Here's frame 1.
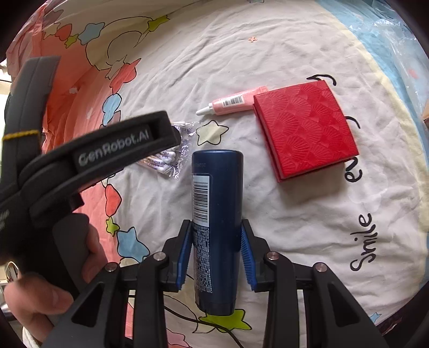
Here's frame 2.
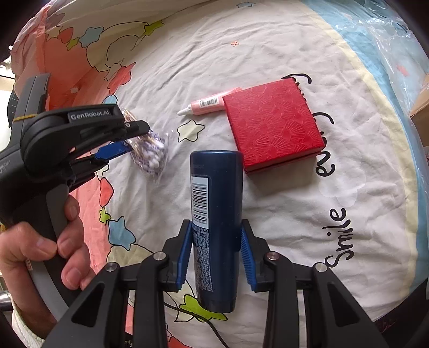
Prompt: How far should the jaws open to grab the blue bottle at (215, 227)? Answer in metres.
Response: 0.036 m

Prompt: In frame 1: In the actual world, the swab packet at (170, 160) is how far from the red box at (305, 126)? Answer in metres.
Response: 0.127 m

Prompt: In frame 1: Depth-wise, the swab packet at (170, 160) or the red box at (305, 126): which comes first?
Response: The red box

